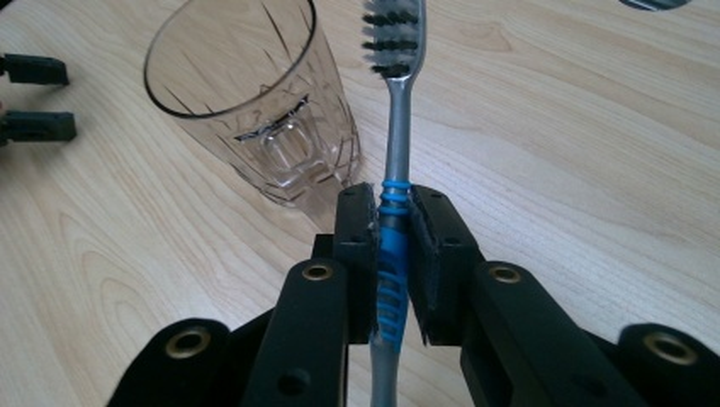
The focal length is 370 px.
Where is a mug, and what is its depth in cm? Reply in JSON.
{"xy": [255, 102], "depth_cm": 13.1}
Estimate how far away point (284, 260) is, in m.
0.22
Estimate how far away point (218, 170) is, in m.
0.25
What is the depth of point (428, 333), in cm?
8.1
